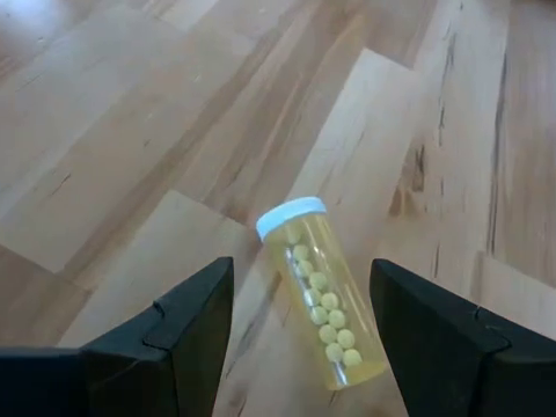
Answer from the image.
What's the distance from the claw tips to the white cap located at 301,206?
3.4 cm
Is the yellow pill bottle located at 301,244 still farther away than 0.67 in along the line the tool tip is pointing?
yes
